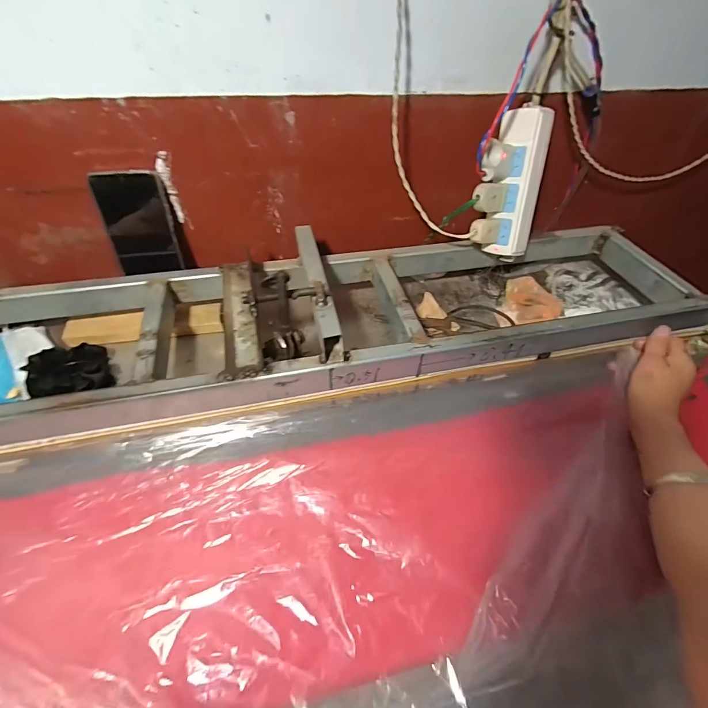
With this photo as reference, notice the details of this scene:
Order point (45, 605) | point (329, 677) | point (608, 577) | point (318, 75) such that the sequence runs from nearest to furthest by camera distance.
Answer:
point (329, 677)
point (45, 605)
point (608, 577)
point (318, 75)

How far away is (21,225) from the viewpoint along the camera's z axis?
46.6 centimetres

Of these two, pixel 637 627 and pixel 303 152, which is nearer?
pixel 637 627

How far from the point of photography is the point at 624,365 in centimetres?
48.2

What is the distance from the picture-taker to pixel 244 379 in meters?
0.360

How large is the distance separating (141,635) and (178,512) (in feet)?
0.313

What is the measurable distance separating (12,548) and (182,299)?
0.300m

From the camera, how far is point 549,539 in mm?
348

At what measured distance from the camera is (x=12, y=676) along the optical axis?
0.944 ft

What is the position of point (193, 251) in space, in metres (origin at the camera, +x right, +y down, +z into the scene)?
(-0.230, -0.146, 0.532)

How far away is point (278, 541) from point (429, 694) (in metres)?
0.157

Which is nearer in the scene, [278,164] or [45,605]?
[45,605]

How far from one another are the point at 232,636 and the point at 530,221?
55.0cm

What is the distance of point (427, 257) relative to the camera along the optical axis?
1.782 feet

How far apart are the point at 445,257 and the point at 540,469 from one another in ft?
1.026

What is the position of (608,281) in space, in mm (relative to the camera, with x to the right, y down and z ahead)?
(432, -123, 634)

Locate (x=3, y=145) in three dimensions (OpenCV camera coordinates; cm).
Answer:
(-37.8, -22.5, 40.2)

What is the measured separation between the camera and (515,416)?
1.432 ft

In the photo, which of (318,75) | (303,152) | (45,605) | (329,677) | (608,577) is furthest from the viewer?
(303,152)

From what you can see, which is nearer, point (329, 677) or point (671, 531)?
point (329, 677)

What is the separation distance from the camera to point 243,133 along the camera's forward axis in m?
0.440

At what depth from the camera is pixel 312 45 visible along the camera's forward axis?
0.393 meters

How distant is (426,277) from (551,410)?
28.0 centimetres
